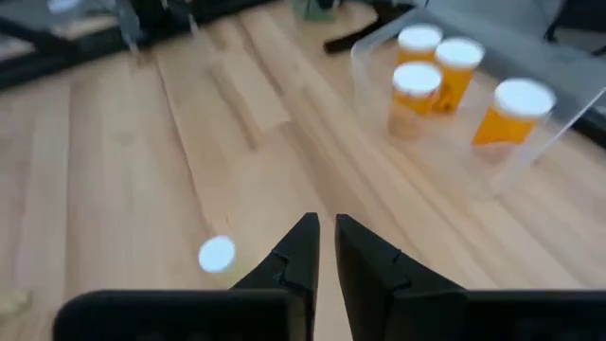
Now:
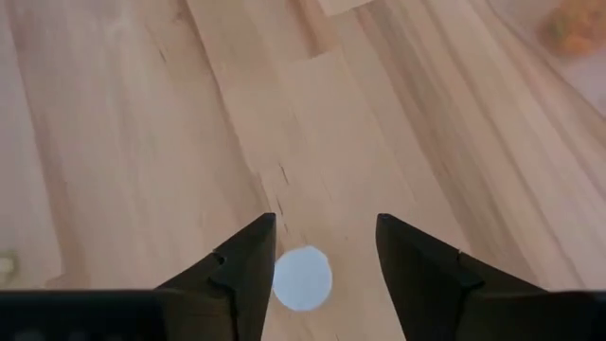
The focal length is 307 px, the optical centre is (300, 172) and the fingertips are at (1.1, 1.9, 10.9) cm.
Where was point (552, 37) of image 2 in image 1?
[396, 131]
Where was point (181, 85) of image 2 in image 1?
[167, 175]
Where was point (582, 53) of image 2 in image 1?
[414, 138]
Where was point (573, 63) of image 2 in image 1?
[412, 143]
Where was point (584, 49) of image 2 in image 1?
[414, 135]
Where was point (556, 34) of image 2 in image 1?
[397, 129]
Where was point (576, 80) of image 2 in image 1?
[417, 155]
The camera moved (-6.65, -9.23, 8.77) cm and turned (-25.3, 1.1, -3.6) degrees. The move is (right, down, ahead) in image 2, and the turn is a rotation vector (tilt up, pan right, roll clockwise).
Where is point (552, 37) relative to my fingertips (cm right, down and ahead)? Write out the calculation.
Same point in image 1: (396, 131)
Lens distortion: small
Without the rotation = (396, 131) rotated by (25.3, -1.1, 3.6) degrees = (413, -18)
Parallax in x = 413 - 552 = -139 px
Pixels from centre = 413 - 300 = 113 px
Depth = (focal length * move right - pixels from centre * move ahead) / parallax = (307 * (-6.65) - 113 * 8.77) / (-139) = (-2041.55 - 991.01) / (-139) = -3032.56 / (-139) = 21.8 cm
Right of the camera ≈ 18.1 cm
Down from the camera ≈ -9.7 cm
Offset = (right, down, depth) - fingertips = (18.1, -9.7, 21.8) - (1.1, 1.9, 10.9) = (17.0, -11.6, 10.9) cm
Would the fingertips close on that exact spot? no
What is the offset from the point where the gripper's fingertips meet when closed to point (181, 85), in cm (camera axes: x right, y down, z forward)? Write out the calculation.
Same point in image 1: (167, 175)
Lens distortion: small
Without the rotation = (167, 175) rotated by (25.3, -1.1, 3.6) degrees = (150, 20)
Parallax in y = 20 - 85 = -65 px
Pixels from centre = 20 - 172 = -152 px
Depth = (focal length * move down - pixels from centre * move ahead) / parallax = (307 * (-9.23) - (-152) * 8.77) / (-65) = (-2833.61 - (-1333.04)) / (-65) = -1500.57 / (-65) = 23.1 cm
Right of the camera = (x - centre x) * depth / focal length = (181 - 300) * 23.1 / 307 = -9.0 cm
Down from the camera = (y - centre y) * depth / focal length = (85 - 172) * 23.1 / 307 = -6.5 cm
Offset = (right, down, depth) - fingertips = (-9.0, -6.5, 23.1) - (1.1, 1.9, 10.9) = (-10.1, -8.4, 12.2) cm
Would the fingertips close on that exact spot? no
